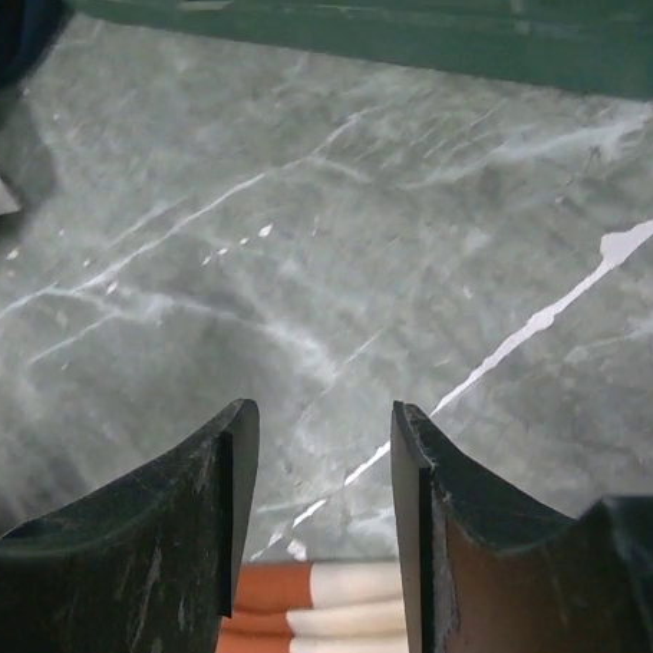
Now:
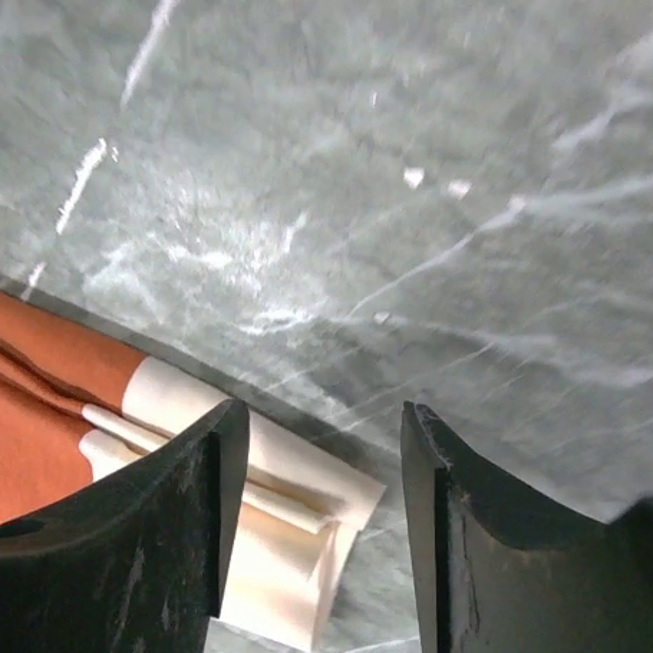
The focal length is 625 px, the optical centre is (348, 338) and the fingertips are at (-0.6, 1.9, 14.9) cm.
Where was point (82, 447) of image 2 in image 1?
[292, 645]
